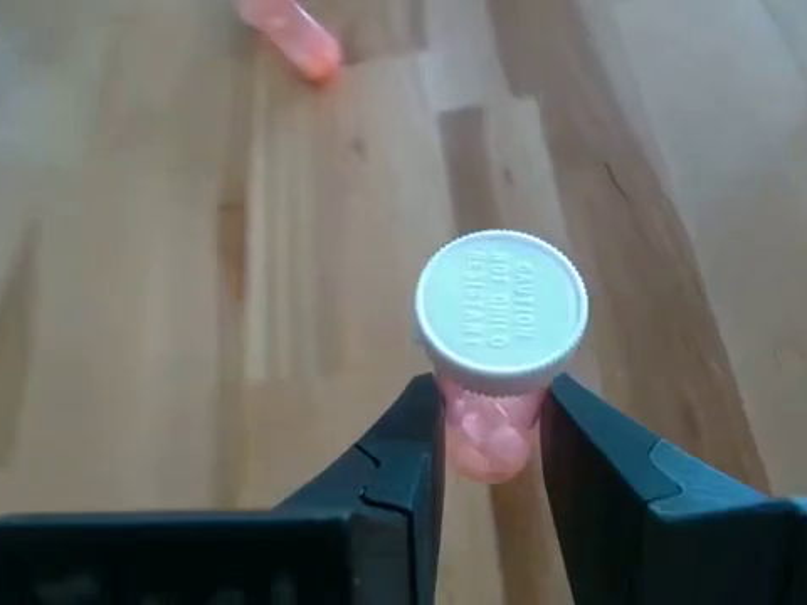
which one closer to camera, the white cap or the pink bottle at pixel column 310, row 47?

The white cap.

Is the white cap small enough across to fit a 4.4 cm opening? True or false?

True.

